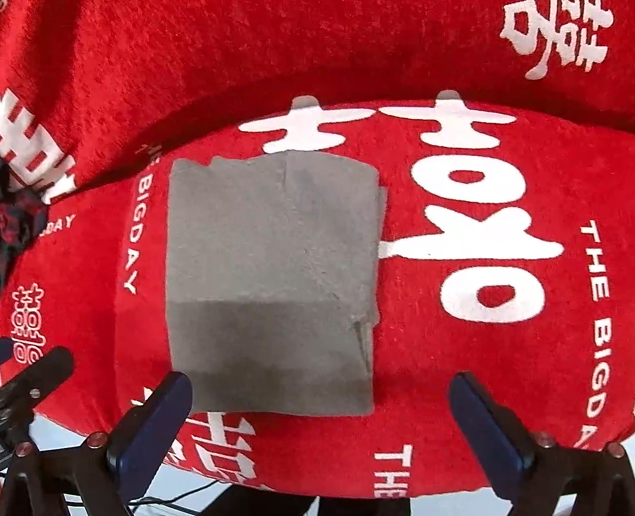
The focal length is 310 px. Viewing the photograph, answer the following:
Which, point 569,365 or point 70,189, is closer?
point 569,365

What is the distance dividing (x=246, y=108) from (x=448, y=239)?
0.980ft

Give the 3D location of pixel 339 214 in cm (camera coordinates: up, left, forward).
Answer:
(4.1, -2.1, 28.5)

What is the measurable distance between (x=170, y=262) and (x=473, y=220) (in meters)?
0.324

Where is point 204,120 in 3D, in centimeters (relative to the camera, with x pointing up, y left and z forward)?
(19.2, 15.5, 36.9)

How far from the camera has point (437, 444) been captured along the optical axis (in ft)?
0.828

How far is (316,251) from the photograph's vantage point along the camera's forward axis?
0.914 feet

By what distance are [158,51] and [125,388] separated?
45.5 cm

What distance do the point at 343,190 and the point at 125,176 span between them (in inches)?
15.56

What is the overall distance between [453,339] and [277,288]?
0.586 feet

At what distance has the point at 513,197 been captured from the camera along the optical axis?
0.294 metres

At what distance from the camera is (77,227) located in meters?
0.422

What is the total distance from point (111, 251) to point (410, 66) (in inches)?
19.72

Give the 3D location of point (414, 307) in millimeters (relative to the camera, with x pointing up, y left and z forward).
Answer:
(-47, -95, 286)

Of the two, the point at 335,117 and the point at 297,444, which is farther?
the point at 335,117

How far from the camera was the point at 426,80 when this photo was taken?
31.3 cm

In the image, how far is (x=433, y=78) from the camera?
307 millimetres

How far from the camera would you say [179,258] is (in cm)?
29.0

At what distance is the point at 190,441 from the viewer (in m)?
0.302

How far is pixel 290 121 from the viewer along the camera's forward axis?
37.7 cm

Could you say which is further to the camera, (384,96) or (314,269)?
(384,96)
